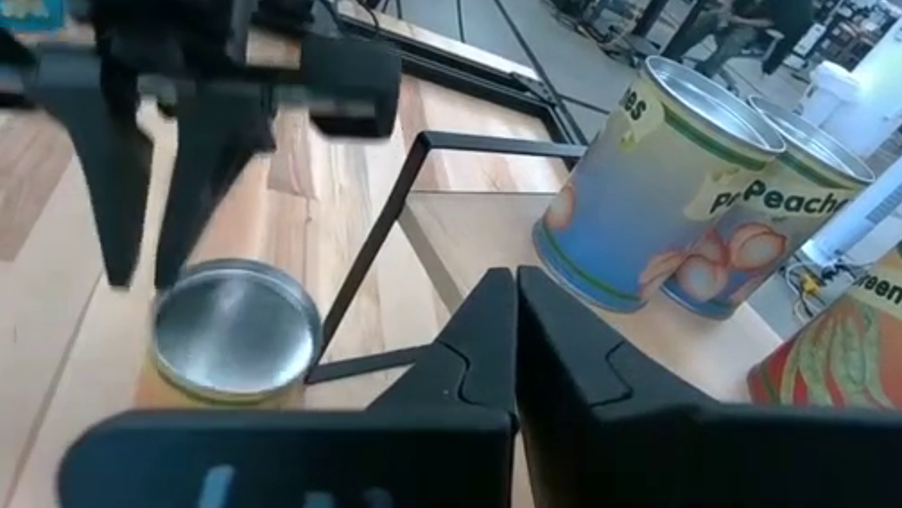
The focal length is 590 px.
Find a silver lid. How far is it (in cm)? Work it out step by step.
Pixel: (698, 87)
Edge pixels: (649, 58), (782, 150)
Span in the image = √((782 − 649)² + (150 − 58)²) = 162 px
True span ≈ 6.4 cm
Distance = focal length × true span ÷ span in the image = 590 × 6.4 ÷ 162 = 23.3 cm
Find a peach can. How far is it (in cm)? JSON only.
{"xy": [816, 176], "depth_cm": 24.5}
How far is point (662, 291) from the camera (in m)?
0.297
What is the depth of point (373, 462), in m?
0.036
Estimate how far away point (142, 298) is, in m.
0.332
